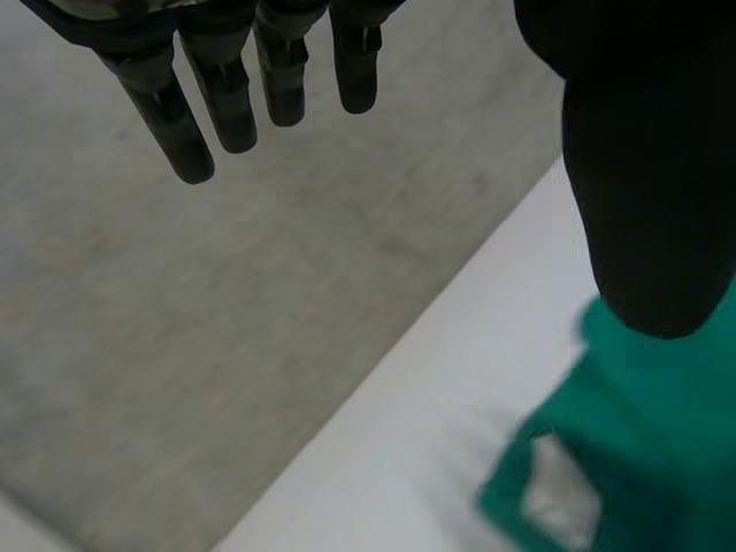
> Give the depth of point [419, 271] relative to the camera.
Its depth is about 707 millimetres.
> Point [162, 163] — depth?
Somewhere near 628 millimetres.
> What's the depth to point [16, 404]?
Depth: 590 millimetres.
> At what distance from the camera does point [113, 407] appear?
613 millimetres, roughly.
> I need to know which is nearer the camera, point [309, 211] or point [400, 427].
Point [400, 427] is nearer the lens.
